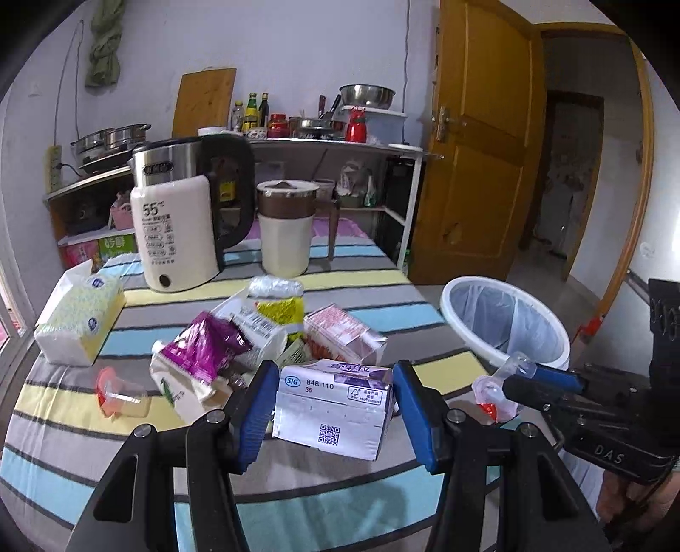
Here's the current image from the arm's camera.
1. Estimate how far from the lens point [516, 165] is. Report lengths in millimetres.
1106
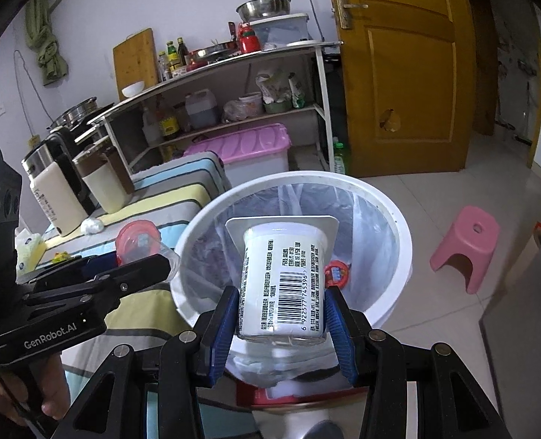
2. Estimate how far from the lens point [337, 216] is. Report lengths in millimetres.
311
